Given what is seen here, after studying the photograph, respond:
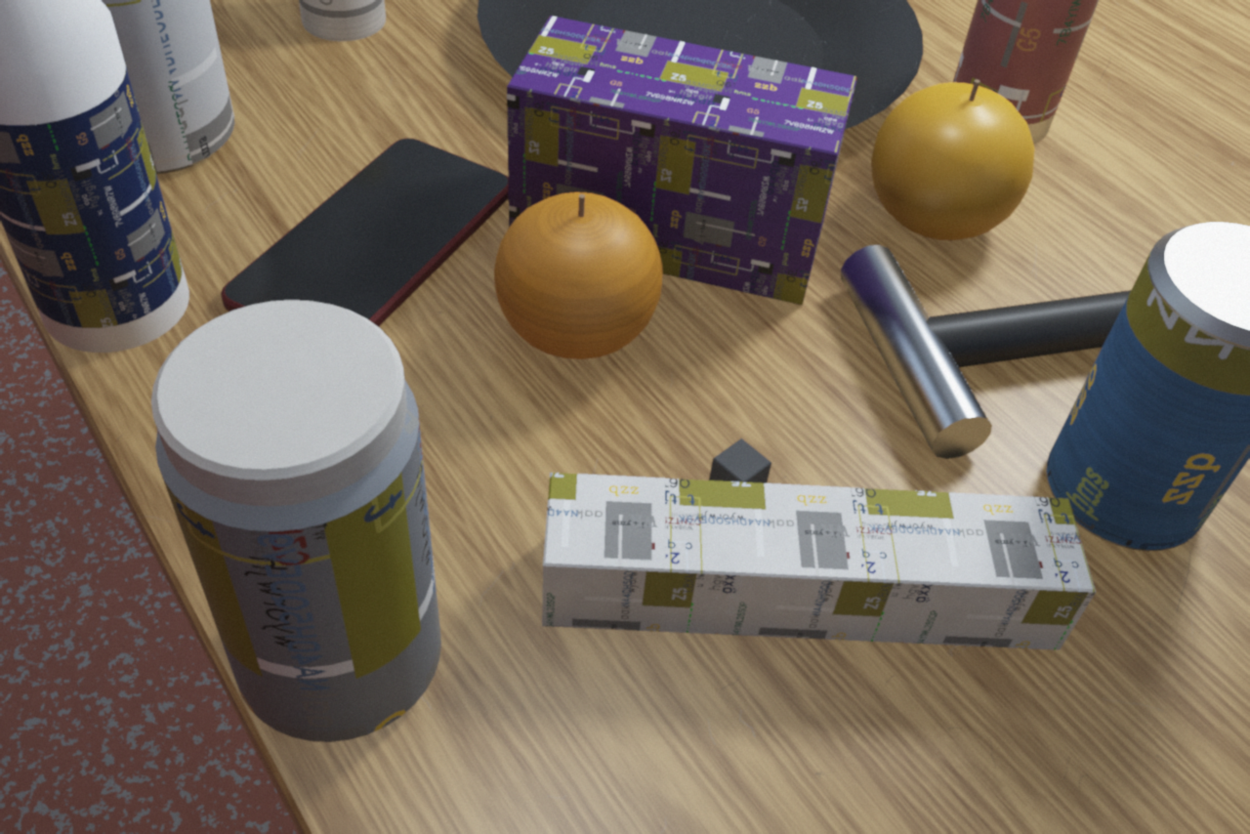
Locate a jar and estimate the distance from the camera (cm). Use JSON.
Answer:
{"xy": [305, 513], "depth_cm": 32.0}

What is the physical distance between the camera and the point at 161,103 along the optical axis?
58.0 cm

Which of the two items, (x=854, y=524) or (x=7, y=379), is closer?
(x=854, y=524)

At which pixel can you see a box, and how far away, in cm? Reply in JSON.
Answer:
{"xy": [812, 562], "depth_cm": 42.8}

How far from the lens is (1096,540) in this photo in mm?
493

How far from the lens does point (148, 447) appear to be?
0.496 metres

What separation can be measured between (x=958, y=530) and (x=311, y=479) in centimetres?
24.2

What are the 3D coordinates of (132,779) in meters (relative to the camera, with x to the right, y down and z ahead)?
(-0.453, 0.334, 1.111)

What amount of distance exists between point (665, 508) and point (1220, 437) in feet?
0.658

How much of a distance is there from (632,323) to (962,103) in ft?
0.653

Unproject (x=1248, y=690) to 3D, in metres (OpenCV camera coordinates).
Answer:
(0.233, 0.102, 0.451)

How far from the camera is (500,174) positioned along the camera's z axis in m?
0.617

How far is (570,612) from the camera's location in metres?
0.443

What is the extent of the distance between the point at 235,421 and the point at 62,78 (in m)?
0.198

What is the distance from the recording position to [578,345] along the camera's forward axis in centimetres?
51.1

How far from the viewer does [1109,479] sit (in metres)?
0.469

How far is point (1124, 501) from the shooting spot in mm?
470

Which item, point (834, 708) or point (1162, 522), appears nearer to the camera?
point (834, 708)

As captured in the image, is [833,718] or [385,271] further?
[385,271]
